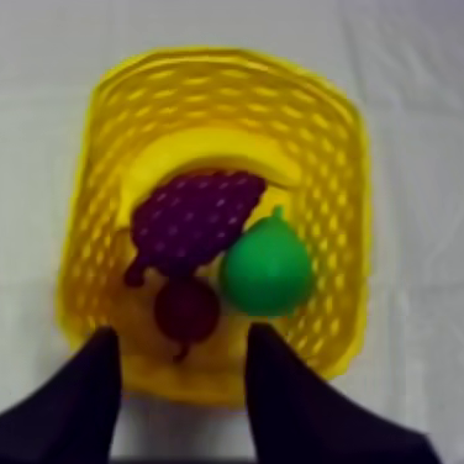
### Which appears later when sweeping across the photo from left to right, the green pear or the small red fruit at (185, 307)?
the green pear

### Tearing strips off a print of this image starting at its top, which of the small red fruit at (185, 307) or the banana is torn away first?
the banana

### When shrinking the frame from the left edge only, which survives the crop longest, the small red fruit at (185, 307) or the green pear?
the green pear

